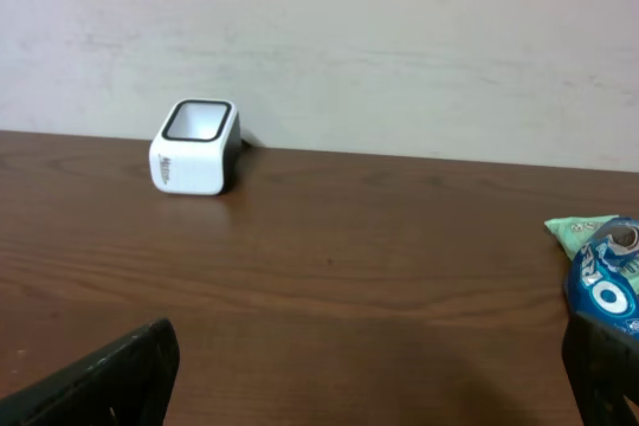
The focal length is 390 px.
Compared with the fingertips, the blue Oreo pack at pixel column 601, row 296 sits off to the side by 8 in right.
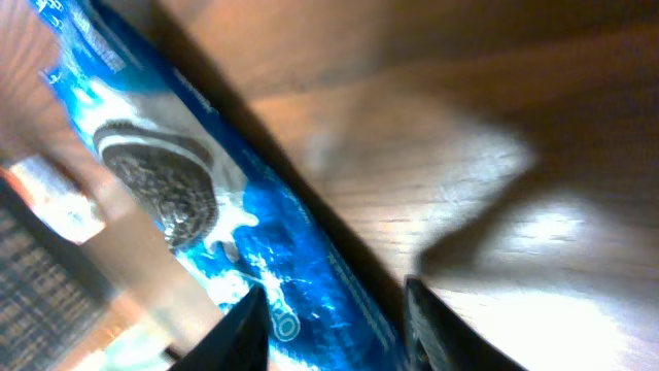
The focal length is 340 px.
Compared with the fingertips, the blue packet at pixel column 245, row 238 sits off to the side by 1 in left.
